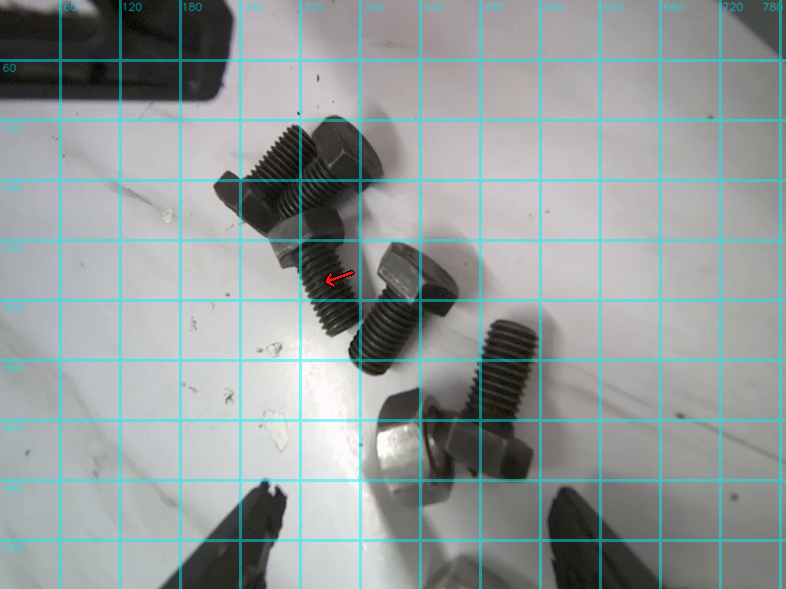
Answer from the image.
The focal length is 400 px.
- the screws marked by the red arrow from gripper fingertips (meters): 0.060
